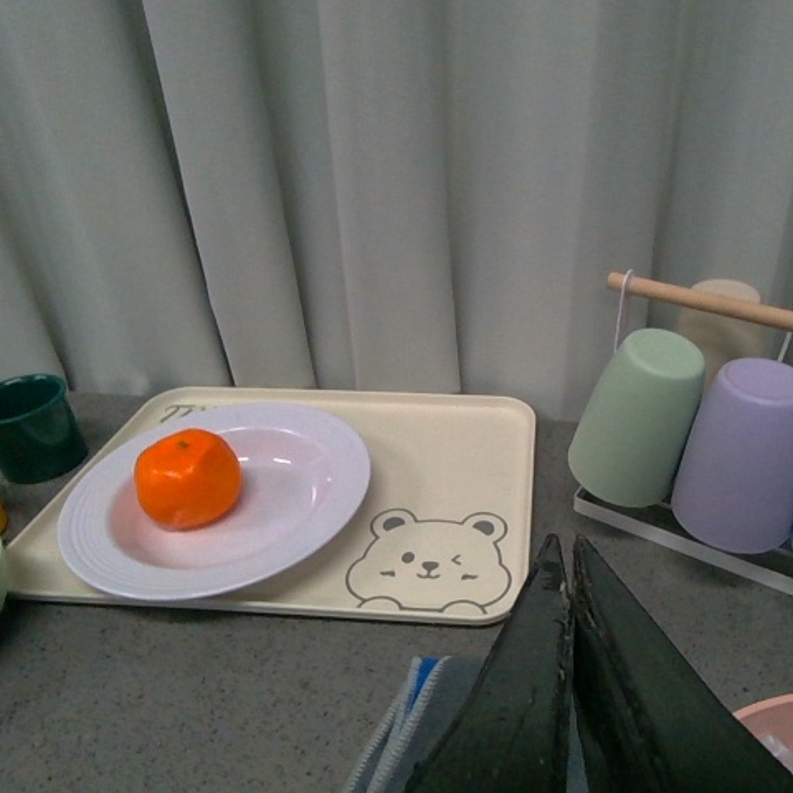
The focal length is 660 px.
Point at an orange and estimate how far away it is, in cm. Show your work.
Position in the image: (187, 474)
Opposite edges: (166, 436), (209, 522)
Size in pixels = √((209 − 166)² + (522 − 436)²) = 96 px
True size ≈ 7.3 cm
Distance = focal length × true size ÷ size in pixels = 660 × 7.3 ÷ 96 = 50.2 cm
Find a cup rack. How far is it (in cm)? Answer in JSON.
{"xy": [778, 570], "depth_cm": 45.5}
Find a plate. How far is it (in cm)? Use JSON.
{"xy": [304, 458], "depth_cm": 56.4}
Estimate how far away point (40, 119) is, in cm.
53.4
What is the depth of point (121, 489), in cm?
50.6
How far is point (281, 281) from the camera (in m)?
0.597
